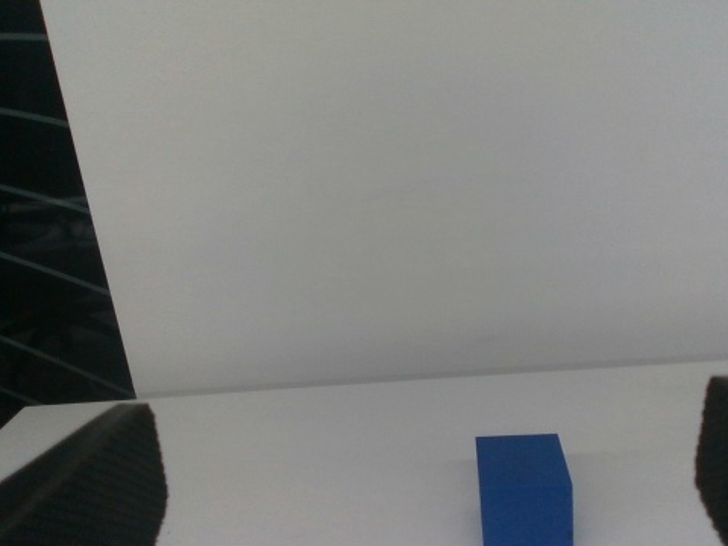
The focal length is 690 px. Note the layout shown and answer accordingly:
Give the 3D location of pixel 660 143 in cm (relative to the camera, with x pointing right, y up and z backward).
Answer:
(24.3, 10.6, -55.3)

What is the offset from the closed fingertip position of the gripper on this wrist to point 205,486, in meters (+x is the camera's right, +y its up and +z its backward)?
(-0.118, -0.114, -0.358)

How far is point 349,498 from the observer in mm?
447

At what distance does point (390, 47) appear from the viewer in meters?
0.541

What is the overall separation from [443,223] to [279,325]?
6.87 inches

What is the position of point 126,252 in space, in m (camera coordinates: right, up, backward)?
(-0.205, 0.018, -0.611)

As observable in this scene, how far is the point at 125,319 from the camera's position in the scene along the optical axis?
0.632 meters

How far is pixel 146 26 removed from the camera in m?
0.546

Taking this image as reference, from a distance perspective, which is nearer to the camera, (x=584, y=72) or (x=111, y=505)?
(x=111, y=505)

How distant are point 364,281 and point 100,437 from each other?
506 mm

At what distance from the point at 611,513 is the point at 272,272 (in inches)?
13.38

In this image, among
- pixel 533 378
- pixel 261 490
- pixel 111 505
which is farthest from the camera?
pixel 533 378

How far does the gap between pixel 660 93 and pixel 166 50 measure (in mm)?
393

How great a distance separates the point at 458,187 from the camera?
575mm

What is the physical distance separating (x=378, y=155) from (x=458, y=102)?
0.078 meters

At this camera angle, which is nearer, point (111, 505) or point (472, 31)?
point (111, 505)

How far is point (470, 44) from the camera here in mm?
536

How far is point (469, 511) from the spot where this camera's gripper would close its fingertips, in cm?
32.6

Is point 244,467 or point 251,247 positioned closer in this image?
point 244,467

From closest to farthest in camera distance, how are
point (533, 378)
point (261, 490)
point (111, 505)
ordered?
point (111, 505) < point (261, 490) < point (533, 378)

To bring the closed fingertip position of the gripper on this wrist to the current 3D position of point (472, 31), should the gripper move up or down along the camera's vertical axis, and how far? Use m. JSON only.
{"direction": "up", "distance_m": 0.220}

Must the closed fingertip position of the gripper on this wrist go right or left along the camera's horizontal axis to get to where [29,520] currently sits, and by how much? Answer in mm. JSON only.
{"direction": "left", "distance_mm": 50}

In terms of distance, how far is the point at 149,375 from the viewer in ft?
2.129

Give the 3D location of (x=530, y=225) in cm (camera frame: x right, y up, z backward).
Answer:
(14.2, 4.1, -58.3)

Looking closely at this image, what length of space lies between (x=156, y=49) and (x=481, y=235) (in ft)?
0.992

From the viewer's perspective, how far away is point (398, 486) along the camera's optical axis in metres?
0.452

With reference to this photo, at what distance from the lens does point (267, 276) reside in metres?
0.611
